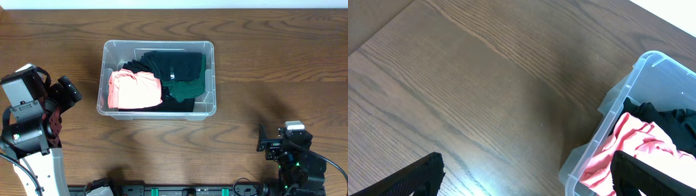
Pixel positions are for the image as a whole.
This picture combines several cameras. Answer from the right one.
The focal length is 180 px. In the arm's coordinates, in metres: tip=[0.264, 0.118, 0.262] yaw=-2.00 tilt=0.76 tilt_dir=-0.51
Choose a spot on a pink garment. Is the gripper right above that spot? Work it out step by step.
Pink garment: pixel (631, 136)
Spot straight below the gripper: (512, 155)
Offset right in the image: about 0.169 m
Offset up in the image: about 0.029 m
Image right, in the arm's axes = (cos(yaw), sin(yaw)) = (cos(-2.00), sin(-2.00)) = (-0.416, -0.909)
Image up, in the arm's axes = (-sin(yaw), cos(yaw)) = (0.909, -0.416)
Move = offset right * image right + offset up * image up = 0.169 * (-0.416, -0.909) + 0.029 * (0.909, -0.416) = (-0.044, -0.166) m
Goal = tip + move = (0.264, 0.118) + (-0.044, -0.166) = (0.220, -0.048) m
Distance to move = sqrt((-0.044)^2 + (-0.166)^2) = 0.172 m
Lined up (within 0.02 m)? 0.172 >= 0.02, so no
